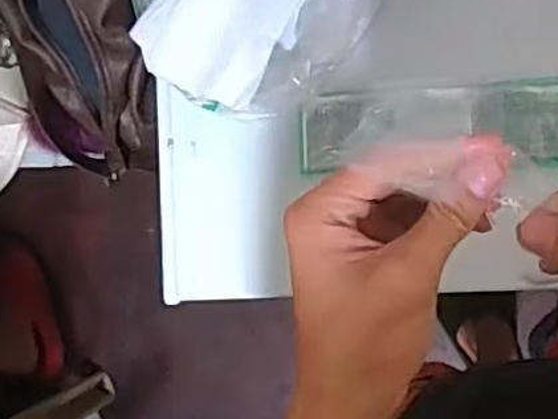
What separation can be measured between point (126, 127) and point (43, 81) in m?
0.08

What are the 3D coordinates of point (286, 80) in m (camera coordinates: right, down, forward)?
(0.006, -0.090, 0.539)

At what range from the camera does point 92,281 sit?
5.033 feet

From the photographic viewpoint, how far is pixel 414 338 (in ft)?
1.08

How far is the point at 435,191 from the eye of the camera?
334 millimetres

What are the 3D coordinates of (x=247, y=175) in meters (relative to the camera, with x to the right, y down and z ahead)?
(-0.024, -0.028, 0.614)

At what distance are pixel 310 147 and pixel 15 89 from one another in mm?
301

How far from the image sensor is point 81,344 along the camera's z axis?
152.2 cm

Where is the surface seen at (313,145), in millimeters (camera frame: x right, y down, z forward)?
(26, -49, 580)

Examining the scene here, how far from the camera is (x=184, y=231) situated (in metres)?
0.61

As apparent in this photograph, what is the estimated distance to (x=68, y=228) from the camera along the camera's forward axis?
151.1 centimetres

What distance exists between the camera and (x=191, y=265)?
2.011ft

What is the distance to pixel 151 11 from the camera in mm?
551

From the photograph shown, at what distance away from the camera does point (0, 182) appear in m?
0.78
